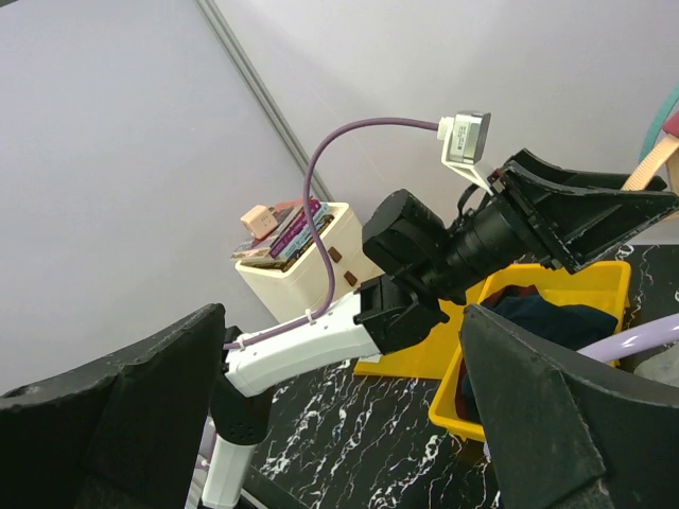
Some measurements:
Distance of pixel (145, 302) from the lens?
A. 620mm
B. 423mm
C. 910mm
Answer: C
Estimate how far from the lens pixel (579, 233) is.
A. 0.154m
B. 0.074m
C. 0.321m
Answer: C
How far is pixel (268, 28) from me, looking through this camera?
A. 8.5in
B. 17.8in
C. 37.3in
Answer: C
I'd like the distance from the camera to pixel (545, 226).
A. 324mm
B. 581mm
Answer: A
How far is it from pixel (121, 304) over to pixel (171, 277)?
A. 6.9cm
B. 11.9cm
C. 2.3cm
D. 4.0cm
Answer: B
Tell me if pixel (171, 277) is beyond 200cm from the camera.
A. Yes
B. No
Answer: B
